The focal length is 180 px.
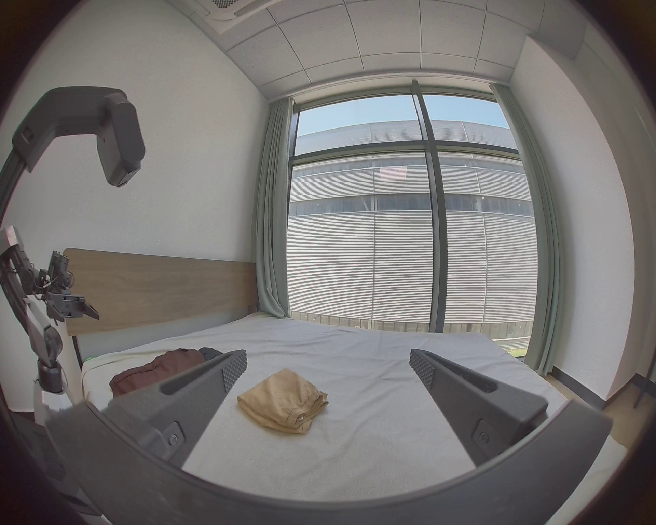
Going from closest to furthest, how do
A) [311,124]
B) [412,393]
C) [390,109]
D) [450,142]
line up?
1. [412,393]
2. [450,142]
3. [390,109]
4. [311,124]

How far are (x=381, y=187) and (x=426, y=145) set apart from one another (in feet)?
2.014

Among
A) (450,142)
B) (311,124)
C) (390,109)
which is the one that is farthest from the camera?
(311,124)

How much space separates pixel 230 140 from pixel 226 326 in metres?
1.608

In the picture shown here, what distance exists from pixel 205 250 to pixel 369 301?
1378 millimetres

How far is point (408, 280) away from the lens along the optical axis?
55.74 inches

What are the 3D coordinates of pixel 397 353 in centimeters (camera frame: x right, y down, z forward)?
(39.6, 50.2, 88.5)

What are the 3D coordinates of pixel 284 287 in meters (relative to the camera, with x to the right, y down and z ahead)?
(-0.391, 0.222, 1.579)

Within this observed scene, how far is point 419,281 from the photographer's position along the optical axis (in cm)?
139.0

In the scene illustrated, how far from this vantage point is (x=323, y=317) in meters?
1.581

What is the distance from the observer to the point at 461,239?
1215mm

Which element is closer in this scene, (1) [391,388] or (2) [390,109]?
(1) [391,388]

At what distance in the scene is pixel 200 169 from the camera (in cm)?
107.1

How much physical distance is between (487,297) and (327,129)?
7.557ft

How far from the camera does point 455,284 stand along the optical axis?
3.984ft

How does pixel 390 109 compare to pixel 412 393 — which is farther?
pixel 390 109

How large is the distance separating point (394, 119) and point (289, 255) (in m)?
1.839

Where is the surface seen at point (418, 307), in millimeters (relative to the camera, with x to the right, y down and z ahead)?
(777, 375, 1378)

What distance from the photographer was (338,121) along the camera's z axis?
169.8cm

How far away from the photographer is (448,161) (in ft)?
4.265

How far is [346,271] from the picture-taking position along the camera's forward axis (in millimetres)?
1555

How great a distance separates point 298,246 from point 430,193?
132.8cm

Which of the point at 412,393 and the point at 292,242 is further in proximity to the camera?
the point at 292,242
